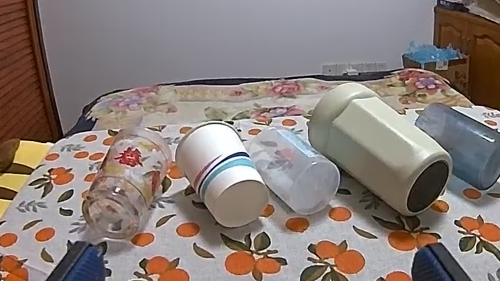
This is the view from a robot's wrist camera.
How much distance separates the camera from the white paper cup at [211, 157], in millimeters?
339 millimeters
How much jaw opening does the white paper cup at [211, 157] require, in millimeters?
55 millimeters
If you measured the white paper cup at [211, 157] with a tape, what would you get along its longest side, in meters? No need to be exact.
0.10 meters
